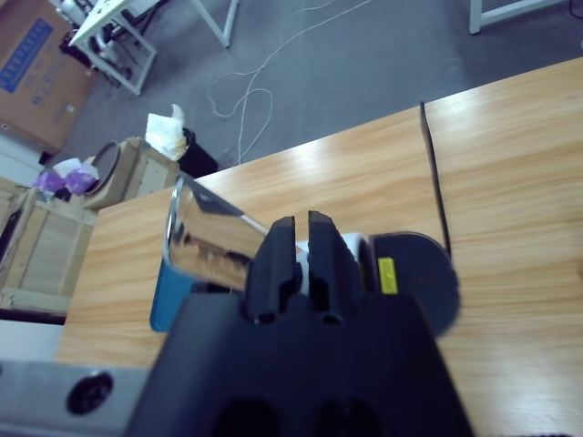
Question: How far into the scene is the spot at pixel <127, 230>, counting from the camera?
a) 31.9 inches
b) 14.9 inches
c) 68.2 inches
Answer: a)

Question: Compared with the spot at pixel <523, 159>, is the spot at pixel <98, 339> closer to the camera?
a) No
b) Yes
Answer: a)

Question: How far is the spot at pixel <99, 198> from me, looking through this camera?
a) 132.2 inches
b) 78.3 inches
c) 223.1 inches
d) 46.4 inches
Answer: d)

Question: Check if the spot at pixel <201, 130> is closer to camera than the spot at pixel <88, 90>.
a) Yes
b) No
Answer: a)

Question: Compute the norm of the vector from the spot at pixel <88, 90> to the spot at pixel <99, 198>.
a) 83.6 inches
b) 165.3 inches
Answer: b)

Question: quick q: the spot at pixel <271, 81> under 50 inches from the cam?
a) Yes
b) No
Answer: b)

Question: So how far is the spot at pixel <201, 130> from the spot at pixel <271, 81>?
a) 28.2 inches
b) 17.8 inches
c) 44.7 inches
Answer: a)

